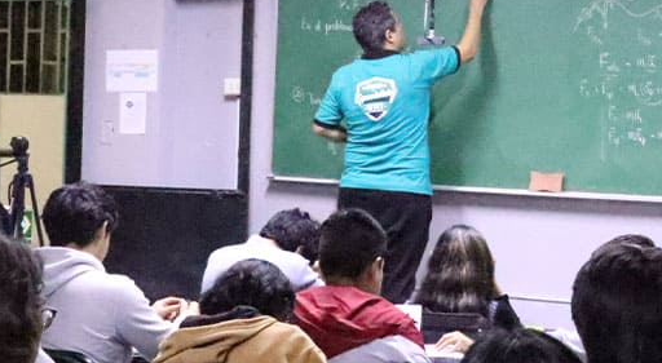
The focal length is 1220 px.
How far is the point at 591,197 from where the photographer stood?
5582 mm

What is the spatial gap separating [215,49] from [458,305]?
2.41 meters

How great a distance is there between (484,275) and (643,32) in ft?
5.42

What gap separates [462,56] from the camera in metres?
5.60

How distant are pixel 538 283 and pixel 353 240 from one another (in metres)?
2.49

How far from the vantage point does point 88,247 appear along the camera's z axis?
11.8 feet

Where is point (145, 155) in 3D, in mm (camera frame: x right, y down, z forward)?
(-968, -135, 6389)

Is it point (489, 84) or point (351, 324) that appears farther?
point (489, 84)

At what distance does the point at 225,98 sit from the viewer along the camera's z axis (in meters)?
6.24

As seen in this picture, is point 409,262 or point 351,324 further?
point 409,262

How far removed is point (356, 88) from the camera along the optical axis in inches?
219

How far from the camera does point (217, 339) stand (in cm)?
256

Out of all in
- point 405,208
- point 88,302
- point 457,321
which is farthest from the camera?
point 405,208

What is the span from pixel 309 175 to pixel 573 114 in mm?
1338

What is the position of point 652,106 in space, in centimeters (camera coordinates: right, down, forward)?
(146, -34, 549)

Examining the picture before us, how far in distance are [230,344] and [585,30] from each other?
347cm

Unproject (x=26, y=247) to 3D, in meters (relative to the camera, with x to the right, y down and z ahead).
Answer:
(-0.48, 0.10, 1.93)

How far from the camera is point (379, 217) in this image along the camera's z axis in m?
5.57

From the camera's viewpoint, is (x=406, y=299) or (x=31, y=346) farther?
(x=406, y=299)

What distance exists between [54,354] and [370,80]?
2768mm

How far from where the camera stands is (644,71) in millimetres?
5490

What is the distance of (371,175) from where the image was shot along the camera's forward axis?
559 cm

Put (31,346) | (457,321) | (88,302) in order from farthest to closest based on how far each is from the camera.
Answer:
(457,321) > (88,302) > (31,346)
